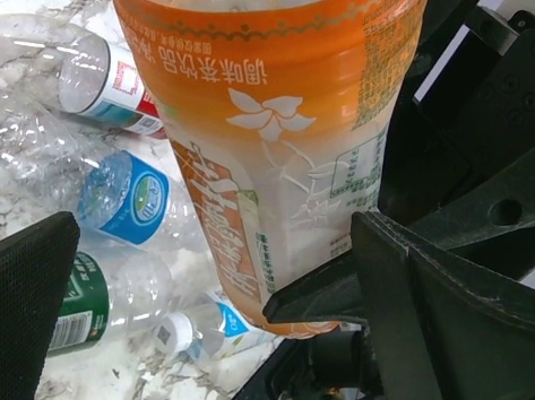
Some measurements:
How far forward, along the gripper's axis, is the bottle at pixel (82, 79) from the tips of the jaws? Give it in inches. 7.8
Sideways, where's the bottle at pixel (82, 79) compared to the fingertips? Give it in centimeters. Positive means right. -10.7
